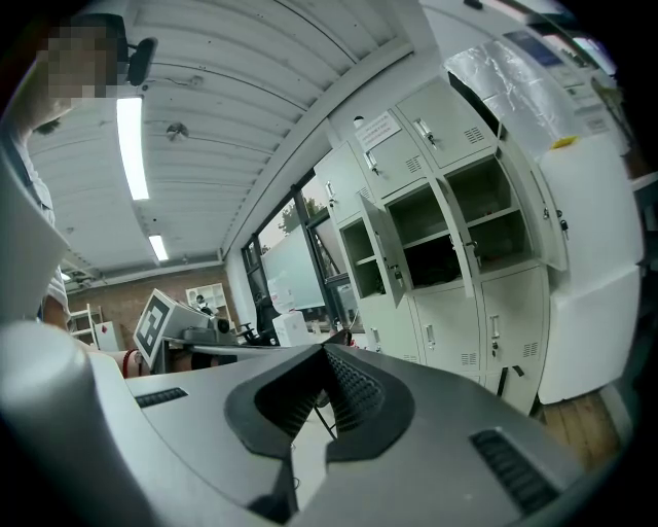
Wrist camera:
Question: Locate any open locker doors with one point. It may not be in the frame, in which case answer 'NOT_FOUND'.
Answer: (x=457, y=242)

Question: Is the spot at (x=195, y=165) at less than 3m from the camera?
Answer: Yes.

